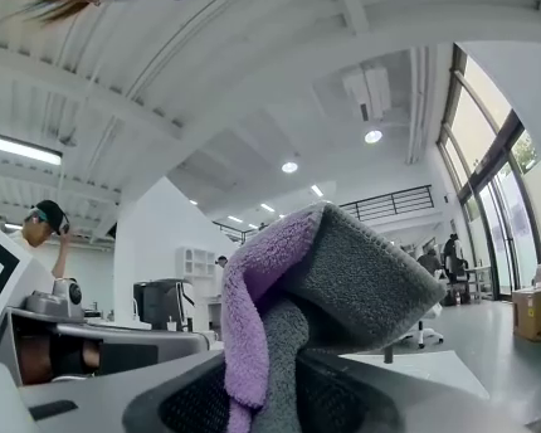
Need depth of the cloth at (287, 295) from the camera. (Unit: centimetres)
9.2cm.
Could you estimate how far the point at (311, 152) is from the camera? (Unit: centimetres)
618.2cm.
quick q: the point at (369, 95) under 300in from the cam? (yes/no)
Yes.
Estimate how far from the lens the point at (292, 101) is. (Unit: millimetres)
4554mm.
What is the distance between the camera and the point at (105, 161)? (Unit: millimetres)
2012mm.
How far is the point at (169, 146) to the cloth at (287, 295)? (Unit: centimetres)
227.5cm.
